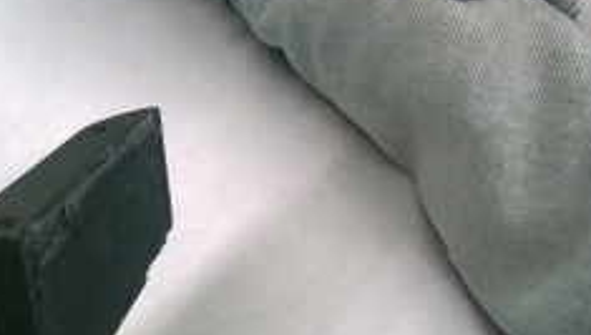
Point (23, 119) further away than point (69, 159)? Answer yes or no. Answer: yes
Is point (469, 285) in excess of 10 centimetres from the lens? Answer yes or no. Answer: yes
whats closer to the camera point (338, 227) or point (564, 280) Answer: point (564, 280)
